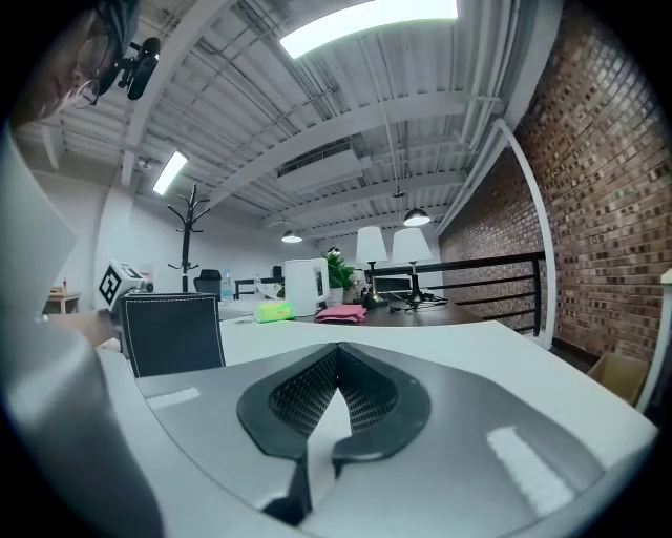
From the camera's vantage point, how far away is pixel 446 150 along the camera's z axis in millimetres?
2191

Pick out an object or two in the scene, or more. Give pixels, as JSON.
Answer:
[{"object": "holder", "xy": [171, 332]}]

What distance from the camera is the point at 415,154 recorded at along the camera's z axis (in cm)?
241.2

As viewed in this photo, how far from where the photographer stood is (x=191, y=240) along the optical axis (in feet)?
8.715

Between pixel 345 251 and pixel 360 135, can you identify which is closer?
pixel 360 135

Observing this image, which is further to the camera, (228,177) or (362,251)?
(228,177)

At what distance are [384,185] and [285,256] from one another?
3679mm

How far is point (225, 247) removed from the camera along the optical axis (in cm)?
336.7

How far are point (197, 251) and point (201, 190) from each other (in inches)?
52.30

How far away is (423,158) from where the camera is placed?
235.6 centimetres

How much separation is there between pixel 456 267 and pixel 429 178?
273.3cm

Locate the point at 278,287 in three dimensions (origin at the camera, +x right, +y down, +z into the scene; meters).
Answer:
(-0.527, 0.182, 1.340)

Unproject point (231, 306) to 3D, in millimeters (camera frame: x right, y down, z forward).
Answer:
(-676, 250, 876)

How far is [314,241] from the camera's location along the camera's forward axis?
20.540 ft

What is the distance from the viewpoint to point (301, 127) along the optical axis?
1.830 metres

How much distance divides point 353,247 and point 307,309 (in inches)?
178.16

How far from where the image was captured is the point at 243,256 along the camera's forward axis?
3789 mm

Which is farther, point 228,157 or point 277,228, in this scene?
point 277,228
